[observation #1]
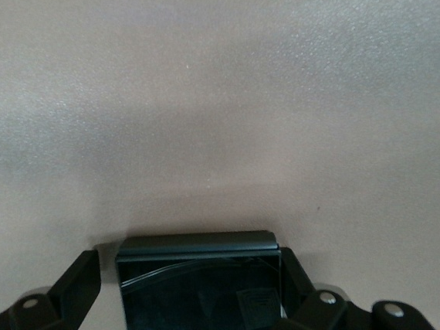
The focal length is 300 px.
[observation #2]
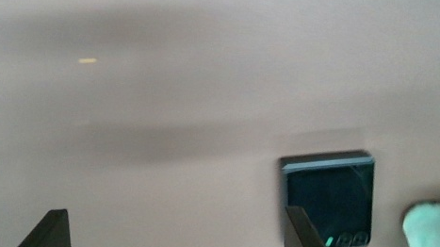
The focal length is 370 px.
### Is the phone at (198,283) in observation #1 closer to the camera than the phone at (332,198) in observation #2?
Yes.

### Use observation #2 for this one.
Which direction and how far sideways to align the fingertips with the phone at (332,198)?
11.6 centimeters to the right.

